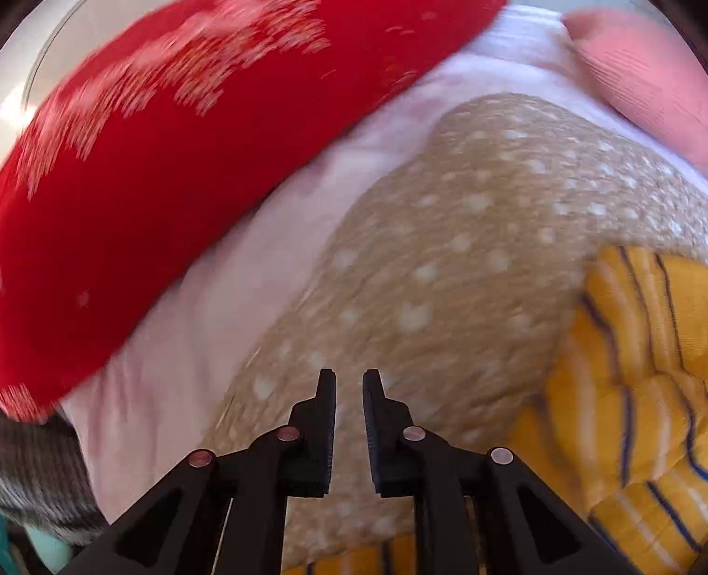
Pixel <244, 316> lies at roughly 17.5 cm from the camera.
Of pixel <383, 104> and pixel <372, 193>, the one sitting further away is pixel <383, 104>.
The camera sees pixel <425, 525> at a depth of 4.6 cm.
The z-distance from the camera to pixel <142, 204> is 17.5 cm.
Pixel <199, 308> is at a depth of 19.6 cm.
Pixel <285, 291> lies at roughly 17.3 cm from the camera.
